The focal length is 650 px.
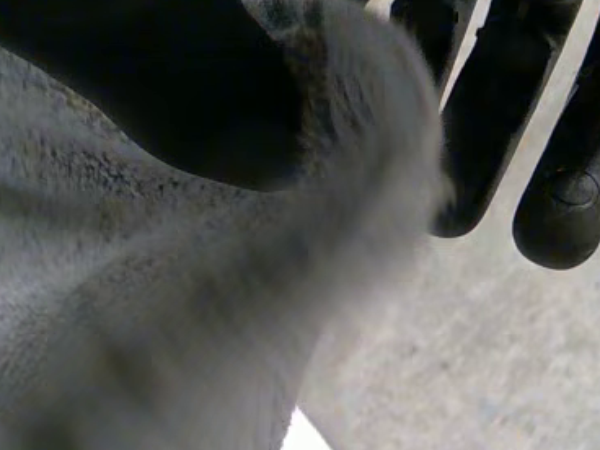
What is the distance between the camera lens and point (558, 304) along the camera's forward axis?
635mm

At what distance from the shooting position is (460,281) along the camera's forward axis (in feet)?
2.263

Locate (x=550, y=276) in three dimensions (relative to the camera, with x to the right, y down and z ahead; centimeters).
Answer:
(25.9, 5.3, 64.3)

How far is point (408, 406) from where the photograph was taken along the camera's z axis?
69.9 centimetres

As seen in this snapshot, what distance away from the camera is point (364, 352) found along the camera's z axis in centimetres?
73.4

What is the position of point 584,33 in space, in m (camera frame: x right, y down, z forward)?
(0.299, -0.202, 0.659)

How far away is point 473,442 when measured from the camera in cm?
65.8

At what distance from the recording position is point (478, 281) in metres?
0.679

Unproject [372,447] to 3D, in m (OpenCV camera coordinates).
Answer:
(0.082, 0.252, 0.713)

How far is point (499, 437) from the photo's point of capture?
645mm

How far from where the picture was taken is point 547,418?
0.625m

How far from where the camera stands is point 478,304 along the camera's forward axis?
2.218 feet
